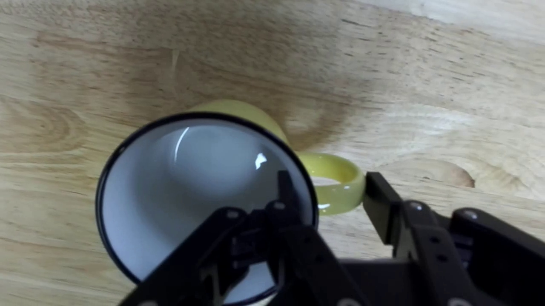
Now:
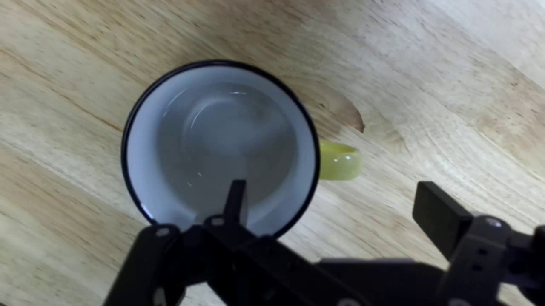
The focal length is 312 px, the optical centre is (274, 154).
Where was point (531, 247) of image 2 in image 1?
on the gripper
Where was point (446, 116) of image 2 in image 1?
out of view
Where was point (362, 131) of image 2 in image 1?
[473, 186]
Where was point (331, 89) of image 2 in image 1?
[431, 160]
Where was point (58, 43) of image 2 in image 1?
hidden
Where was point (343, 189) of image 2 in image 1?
hidden
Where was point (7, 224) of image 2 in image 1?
out of view
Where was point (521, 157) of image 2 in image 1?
out of view
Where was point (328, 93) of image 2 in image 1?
[428, 165]
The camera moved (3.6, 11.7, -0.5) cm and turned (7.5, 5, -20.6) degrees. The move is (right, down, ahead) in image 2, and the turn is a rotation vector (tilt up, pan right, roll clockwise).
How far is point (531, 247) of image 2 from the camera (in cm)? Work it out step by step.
In image 1: it moves with the camera, so can't triangulate
Estimated depth ≈ 11.0 cm
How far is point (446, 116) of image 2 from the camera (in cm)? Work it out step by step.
In image 1: out of view, so can't triangulate
Estimated depth ≈ 23.7 cm
